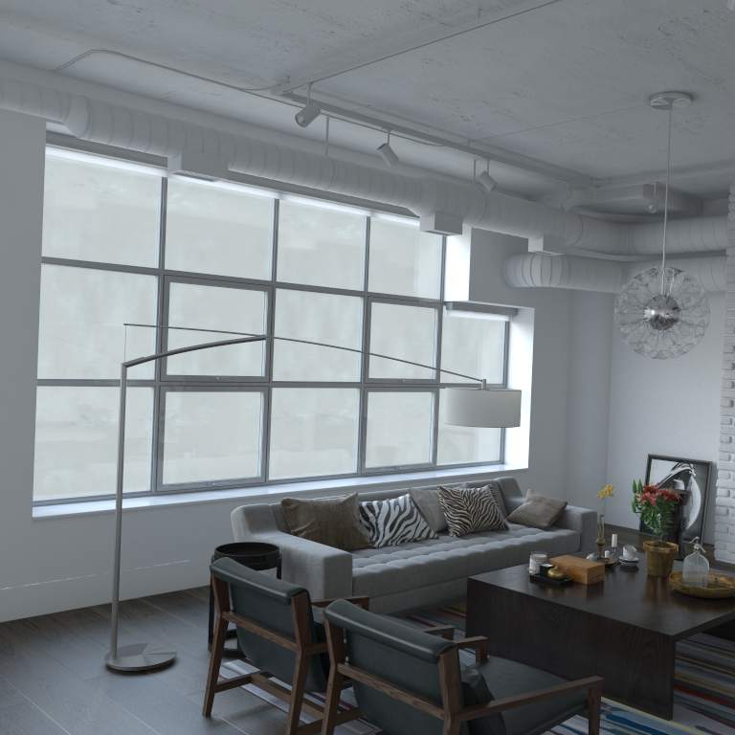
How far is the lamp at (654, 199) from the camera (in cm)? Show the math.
Edge pixels: (650, 184), (654, 213)
Physical size ≈ 23.8 cm
Size in pixels = √((654 - 650)² + (213 - 184)²) = 29 px
Focal length ≈ 850 px
Distance from the camera = focal length × physical size / size in pixels = 850 × 23.8 / 29 = 697.6 cm
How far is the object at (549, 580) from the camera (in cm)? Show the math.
Edge pixels: (529, 578), (573, 584)
Physical size ≈ 25.0 cm
Size in pixels = √((573 - 529)² + (584 - 578)²) = 44 px
Distance from the camera = focal length × physical size / size in pixels = 850 × 25.0 / 44 = 483.0 cm
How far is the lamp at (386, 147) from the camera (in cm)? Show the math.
Edge pixels: (387, 130), (397, 162)
Physical size ≈ 22.4 cm
Size in pixels = √((397 - 387)² + (162 - 130)²) = 34 px
Distance from the camera = focal length × physical size / size in pixels = 850 × 22.4 / 34 = 560.0 cm
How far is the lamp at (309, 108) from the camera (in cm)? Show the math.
Edge pixels: (312, 84), (297, 123)
Physical size ≈ 23.5 cm
Size in pixels = √((312 - 297)² + (123 - 84)²) = 42 px
Distance from the camera = focal length × physical size / size in pixels = 850 × 23.5 / 42 = 475.6 cm
